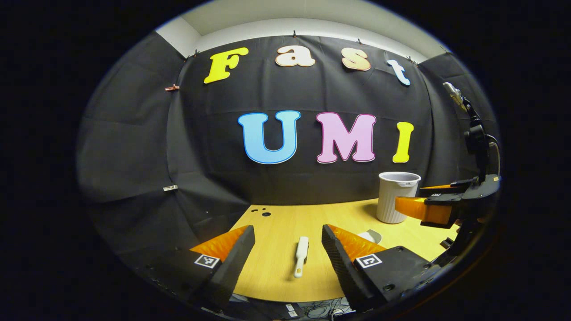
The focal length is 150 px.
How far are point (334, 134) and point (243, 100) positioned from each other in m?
0.561

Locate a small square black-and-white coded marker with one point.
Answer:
(204, 261)

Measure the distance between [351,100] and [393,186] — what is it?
0.569m

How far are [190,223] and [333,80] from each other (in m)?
1.296

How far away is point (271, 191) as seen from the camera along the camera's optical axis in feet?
2.807

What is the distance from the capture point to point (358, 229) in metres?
0.547

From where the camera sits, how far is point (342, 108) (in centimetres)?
70.5

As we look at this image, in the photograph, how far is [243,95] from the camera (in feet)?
2.381

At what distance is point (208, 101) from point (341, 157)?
919mm

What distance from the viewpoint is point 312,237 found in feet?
1.798

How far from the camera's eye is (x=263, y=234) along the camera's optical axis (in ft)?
1.944

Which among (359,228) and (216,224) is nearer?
(359,228)

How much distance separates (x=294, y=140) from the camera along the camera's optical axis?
76.0 cm

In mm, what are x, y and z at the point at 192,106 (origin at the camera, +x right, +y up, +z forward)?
(-636, 445, 757)

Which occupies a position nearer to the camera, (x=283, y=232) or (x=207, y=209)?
(x=283, y=232)

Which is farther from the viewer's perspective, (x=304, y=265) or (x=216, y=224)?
(x=216, y=224)

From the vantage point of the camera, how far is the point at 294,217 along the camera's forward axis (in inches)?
29.72

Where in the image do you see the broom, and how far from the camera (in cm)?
(301, 255), 37.1 cm

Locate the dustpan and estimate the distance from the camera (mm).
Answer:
[371, 235], 456 mm

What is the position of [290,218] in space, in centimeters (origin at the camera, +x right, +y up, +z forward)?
(3.2, -35.1, 74.7)
